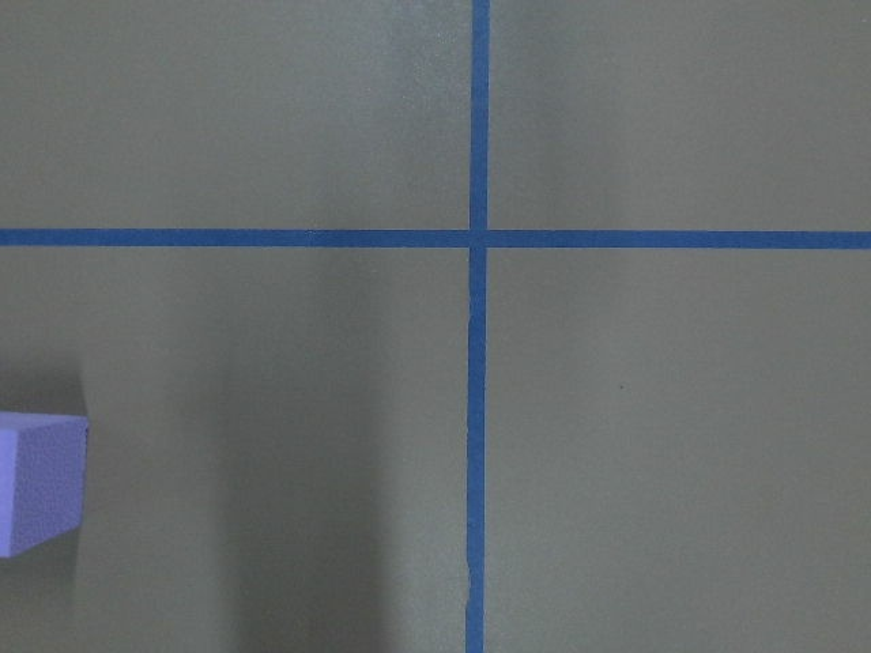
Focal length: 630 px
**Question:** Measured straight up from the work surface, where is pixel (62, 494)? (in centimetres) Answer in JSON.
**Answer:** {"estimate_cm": 2.2}

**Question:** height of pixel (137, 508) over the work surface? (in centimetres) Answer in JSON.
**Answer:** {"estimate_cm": 0.0}

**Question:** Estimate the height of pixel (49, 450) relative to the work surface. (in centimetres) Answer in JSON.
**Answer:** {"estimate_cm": 3.5}

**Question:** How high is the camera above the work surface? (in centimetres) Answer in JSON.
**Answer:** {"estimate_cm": 35.8}

